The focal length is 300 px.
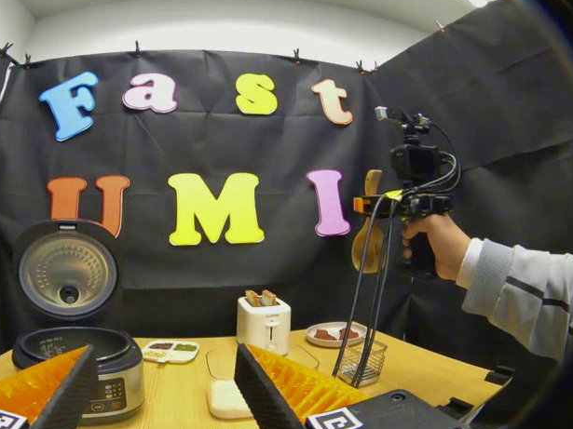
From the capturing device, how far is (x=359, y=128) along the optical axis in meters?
1.244

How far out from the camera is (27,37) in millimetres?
1083

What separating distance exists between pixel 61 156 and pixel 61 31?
1365 millimetres

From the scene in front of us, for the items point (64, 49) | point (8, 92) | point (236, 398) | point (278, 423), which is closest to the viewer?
point (278, 423)

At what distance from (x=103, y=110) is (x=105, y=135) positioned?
131mm

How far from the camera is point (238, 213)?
3.344 ft

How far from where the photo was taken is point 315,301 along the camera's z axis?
3.442ft

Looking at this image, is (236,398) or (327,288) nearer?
(236,398)

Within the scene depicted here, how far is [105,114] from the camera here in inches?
35.64

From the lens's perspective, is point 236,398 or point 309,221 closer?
point 236,398

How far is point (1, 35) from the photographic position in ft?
2.725

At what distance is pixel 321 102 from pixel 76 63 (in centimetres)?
109.0

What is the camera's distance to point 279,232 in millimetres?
1060

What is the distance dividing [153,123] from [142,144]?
0.109 m

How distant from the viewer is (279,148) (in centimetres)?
113.1

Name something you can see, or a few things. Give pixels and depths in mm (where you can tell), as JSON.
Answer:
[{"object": "toaster", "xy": [263, 325], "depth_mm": 667}, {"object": "rice cooker", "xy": [118, 389], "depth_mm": 296}, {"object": "wire chopstick holder", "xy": [361, 362]}]

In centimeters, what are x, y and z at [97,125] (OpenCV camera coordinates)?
(-66.6, -39.3, 88.6)

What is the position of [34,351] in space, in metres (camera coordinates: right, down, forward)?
(-0.372, 0.257, 0.293)
